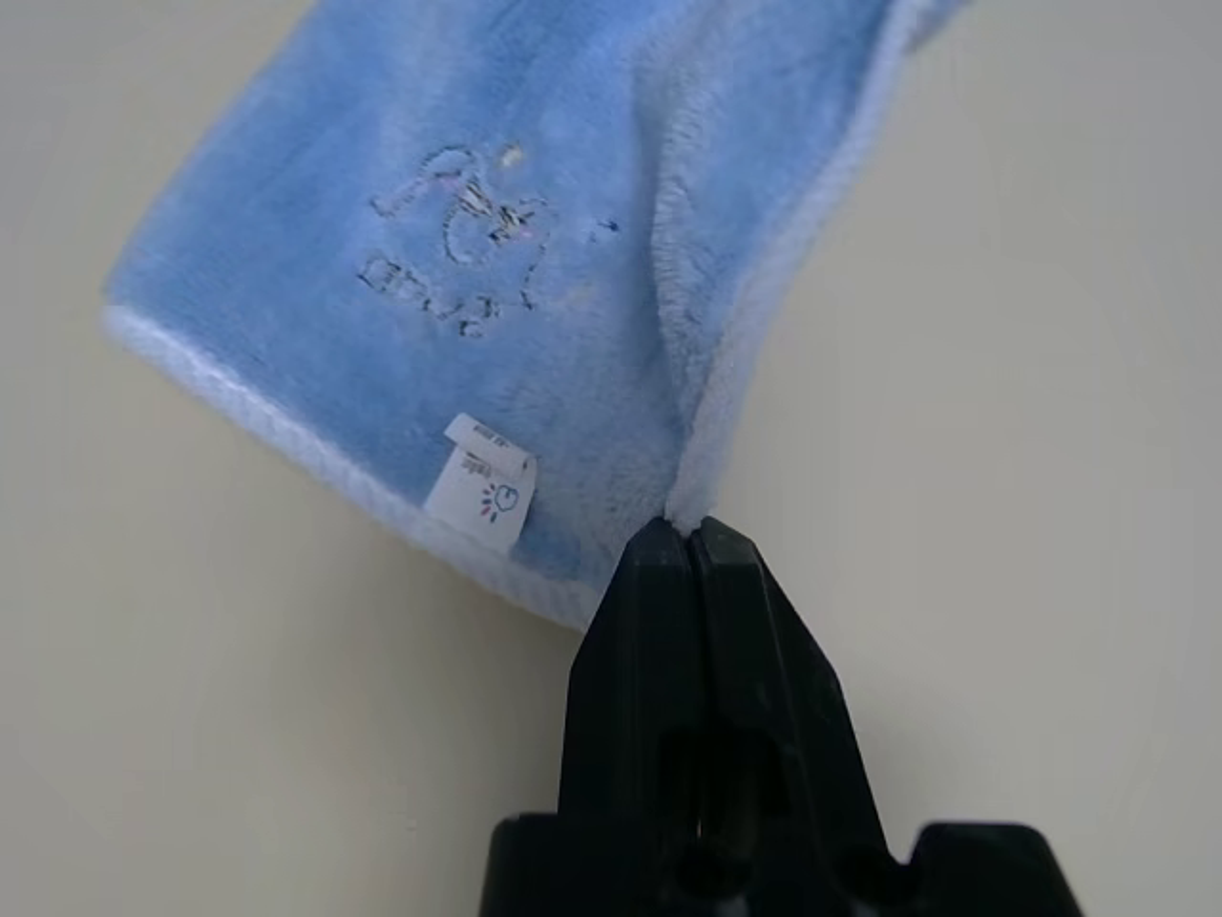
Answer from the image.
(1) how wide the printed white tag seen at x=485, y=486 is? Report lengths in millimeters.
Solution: 20 millimeters
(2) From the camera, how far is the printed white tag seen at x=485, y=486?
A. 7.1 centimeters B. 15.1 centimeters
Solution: B.
